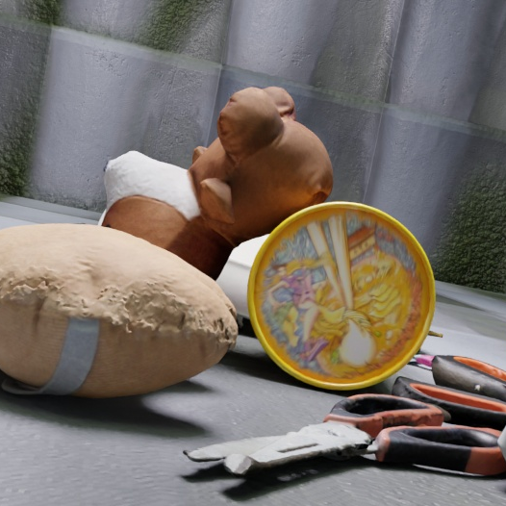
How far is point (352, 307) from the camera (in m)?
0.550
